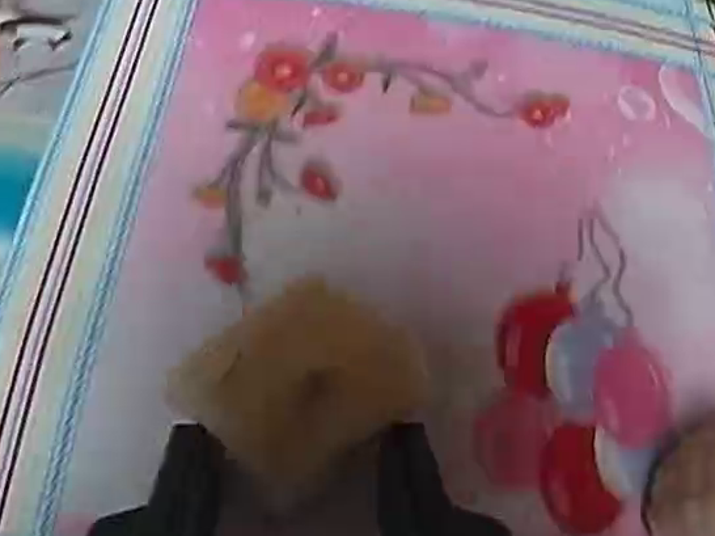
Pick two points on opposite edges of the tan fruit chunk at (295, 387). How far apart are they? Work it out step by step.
Real size ≈ 3.2 cm
Opposite edges: (222, 443), (388, 317)
Size in pixels = sqrt((388 - 222)^2 + (443 - 317)^2) = 208 px
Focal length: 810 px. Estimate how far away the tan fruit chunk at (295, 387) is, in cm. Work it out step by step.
Depth = focal length * real size / size in pixels = 810 * 3.2 / 208 = 12.5 cm
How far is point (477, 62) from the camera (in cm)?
17.3
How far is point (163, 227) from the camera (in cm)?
15.0
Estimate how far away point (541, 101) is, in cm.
16.8
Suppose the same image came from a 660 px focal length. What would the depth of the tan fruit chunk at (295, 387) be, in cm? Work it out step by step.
Depth = focal length * real size / size in pixels = 660 * 3.2 / 208 = 10.2 cm
